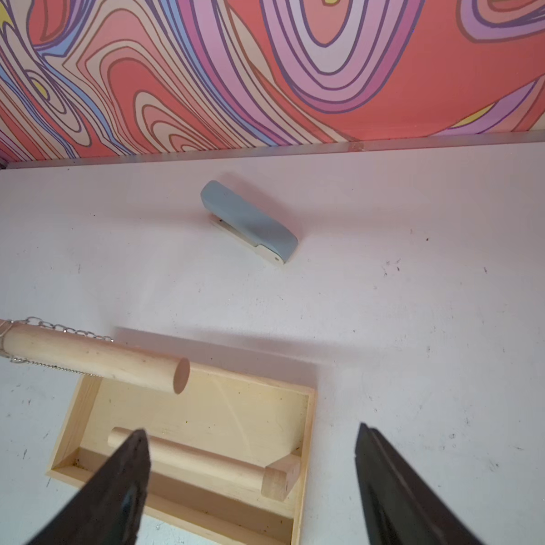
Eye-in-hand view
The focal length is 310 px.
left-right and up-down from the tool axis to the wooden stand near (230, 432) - 3.3 cm left, 23.9 cm down
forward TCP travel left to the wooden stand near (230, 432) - 18.6 cm
